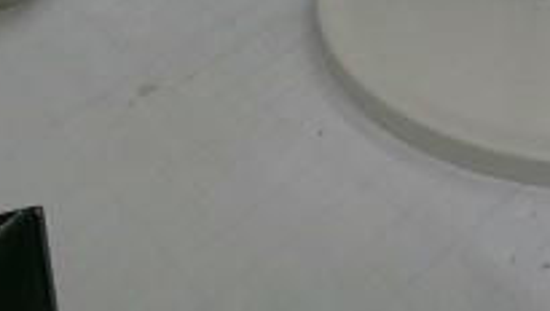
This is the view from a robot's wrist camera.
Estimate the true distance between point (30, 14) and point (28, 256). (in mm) about 267 millimeters
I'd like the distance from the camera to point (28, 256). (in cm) about 8.5 centimeters
